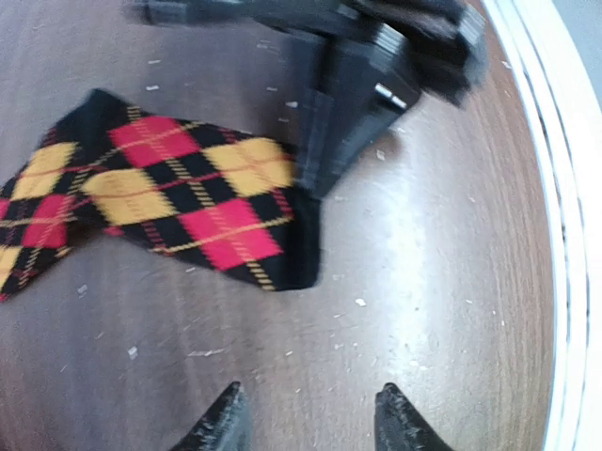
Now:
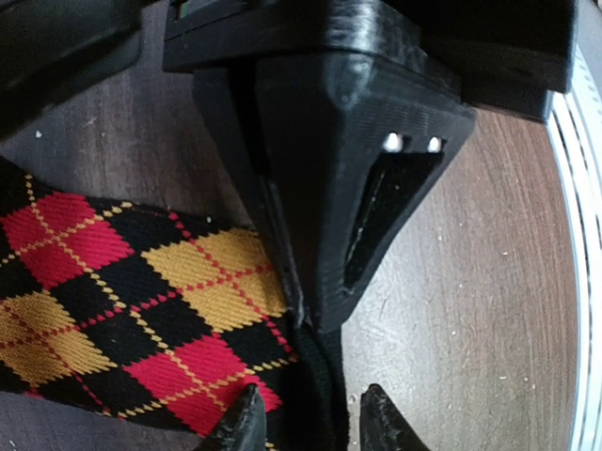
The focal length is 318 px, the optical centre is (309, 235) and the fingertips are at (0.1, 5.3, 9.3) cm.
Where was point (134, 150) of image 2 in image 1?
[216, 102]
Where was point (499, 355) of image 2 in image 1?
[465, 279]
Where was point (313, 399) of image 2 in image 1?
[301, 249]
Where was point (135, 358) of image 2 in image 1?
[185, 210]
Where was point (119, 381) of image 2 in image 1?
[171, 226]
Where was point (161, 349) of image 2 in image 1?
[203, 206]
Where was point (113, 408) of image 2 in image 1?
[161, 245]
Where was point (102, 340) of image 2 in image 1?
[166, 198]
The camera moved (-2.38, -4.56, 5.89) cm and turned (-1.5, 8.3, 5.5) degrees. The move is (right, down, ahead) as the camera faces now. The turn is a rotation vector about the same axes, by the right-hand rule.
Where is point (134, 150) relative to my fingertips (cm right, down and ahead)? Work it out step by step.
Same point in image 1: (216, 102)
Lens distortion: too large to triangulate
Depth ≈ 10.0 cm
Right of the camera ≈ -6.3 cm
Down from the camera ≈ -3.0 cm
Offset = (right, down, depth) - fingertips = (-6.3, -3.0, 10.0) - (0.1, 5.3, 9.3) = (-6.4, -8.3, 0.7) cm
Between the fingers? no
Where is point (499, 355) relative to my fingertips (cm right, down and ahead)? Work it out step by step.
Same point in image 1: (465, 279)
Lens distortion: too large to triangulate
Depth ≈ 13.2 cm
Right of the camera ≈ 9.6 cm
Down from the camera ≈ 6.0 cm
Offset = (right, down, depth) - fingertips = (9.6, 6.0, 13.2) - (0.1, 5.3, 9.3) = (9.5, 0.7, 3.9) cm
Between the fingers? no
